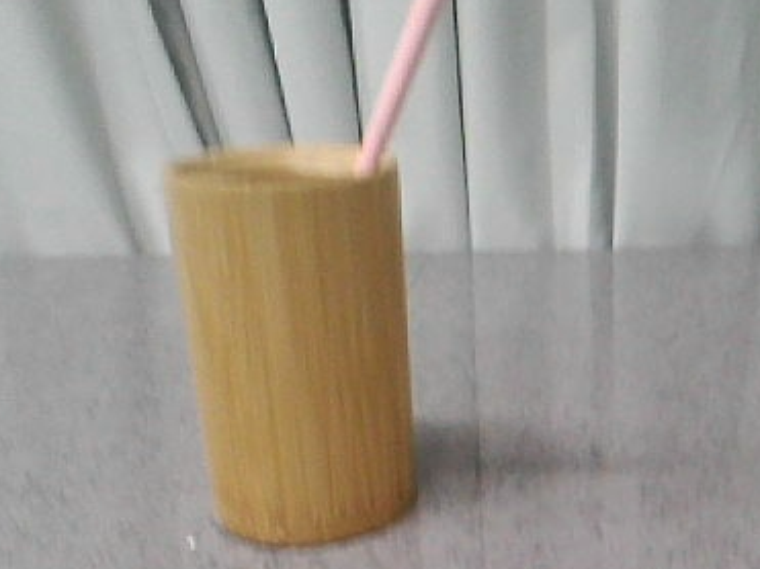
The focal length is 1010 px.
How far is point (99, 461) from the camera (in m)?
0.453
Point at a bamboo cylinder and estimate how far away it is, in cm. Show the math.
Location: (283, 238)
Opposite edges: (191, 355), (405, 333)
Size in the image = √((405 - 191)² + (355 - 333)²) = 215 px
Physical size ≈ 7.6 cm
Depth = focal length × physical size / size in the image = 1010 × 7.6 / 215 = 35.7 cm
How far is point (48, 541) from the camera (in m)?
0.387
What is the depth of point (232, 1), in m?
0.712
